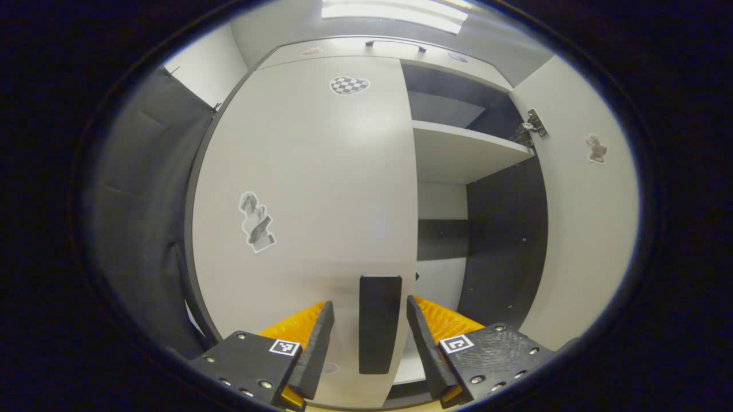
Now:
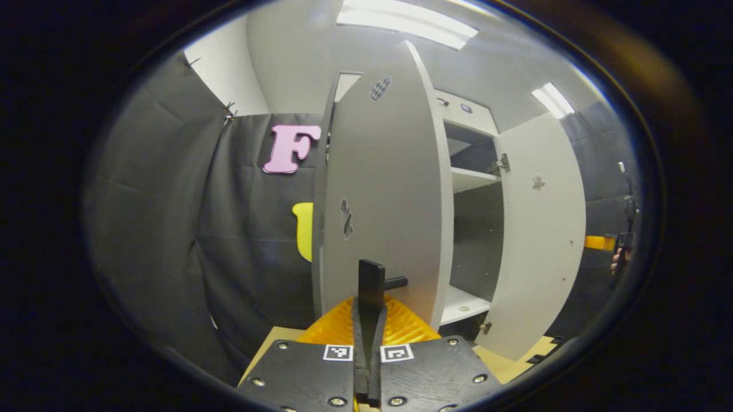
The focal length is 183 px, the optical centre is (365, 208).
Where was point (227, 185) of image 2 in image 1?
hidden
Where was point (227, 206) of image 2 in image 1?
hidden
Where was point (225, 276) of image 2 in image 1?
hidden
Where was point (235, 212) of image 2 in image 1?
hidden
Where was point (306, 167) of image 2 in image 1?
hidden
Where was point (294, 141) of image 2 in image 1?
hidden
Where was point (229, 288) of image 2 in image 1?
hidden
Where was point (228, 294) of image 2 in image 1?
hidden
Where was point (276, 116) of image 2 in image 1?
hidden
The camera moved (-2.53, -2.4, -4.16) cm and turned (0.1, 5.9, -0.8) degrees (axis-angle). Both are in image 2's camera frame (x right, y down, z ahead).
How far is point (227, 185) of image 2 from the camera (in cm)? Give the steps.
In image 1: hidden, so can't triangulate
Depth by eye ≈ 61.8 cm
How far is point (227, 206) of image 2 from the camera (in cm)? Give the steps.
In image 1: hidden, so can't triangulate
Depth by eye ≈ 61.1 cm
